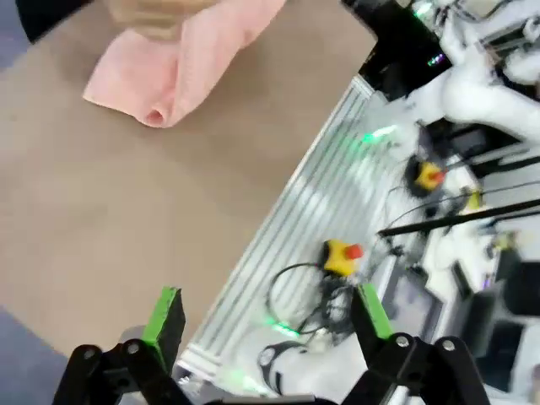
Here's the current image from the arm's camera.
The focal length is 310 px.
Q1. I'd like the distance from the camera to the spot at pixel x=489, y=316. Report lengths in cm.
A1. roughly 87.3 centimeters

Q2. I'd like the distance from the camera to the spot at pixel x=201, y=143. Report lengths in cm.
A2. roughly 55.2 centimeters

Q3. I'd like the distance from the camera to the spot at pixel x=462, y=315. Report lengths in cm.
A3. roughly 99.4 centimeters

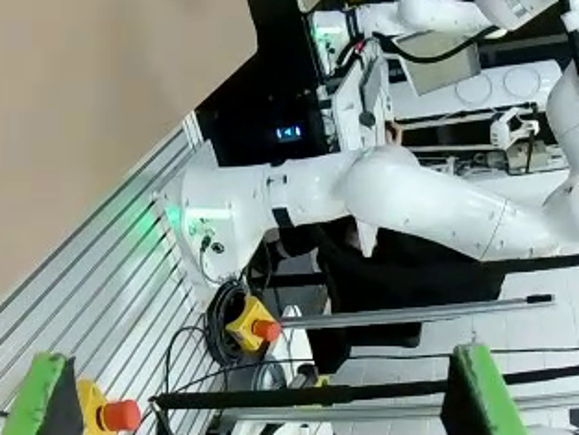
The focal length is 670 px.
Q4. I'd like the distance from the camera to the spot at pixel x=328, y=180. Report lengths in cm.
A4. roughly 106.3 centimeters

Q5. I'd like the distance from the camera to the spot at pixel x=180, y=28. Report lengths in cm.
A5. roughly 89.2 centimeters

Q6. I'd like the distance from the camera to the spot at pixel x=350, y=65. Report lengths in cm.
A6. roughly 235.1 centimeters

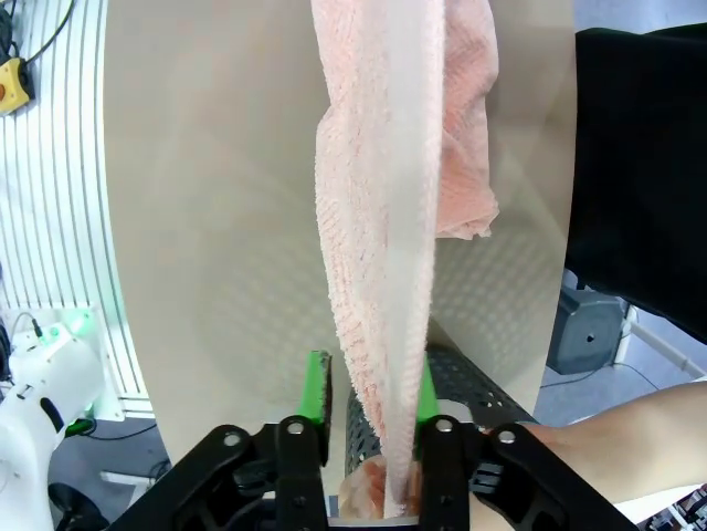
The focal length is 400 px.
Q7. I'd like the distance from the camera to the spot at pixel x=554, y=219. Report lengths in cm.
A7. roughly 49.1 centimeters

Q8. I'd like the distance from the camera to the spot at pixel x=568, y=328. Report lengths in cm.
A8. roughly 112.7 centimeters

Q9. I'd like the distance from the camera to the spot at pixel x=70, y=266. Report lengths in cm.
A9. roughly 56.3 centimeters

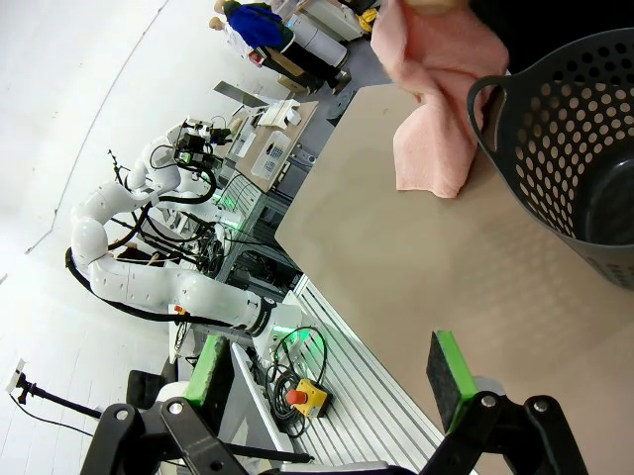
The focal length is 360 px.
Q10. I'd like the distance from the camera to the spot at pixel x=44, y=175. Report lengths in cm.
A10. roughly 346.5 centimeters

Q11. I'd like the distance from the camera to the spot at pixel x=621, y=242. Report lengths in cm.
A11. roughly 32.7 centimeters

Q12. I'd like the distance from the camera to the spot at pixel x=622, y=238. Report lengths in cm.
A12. roughly 32.7 centimeters

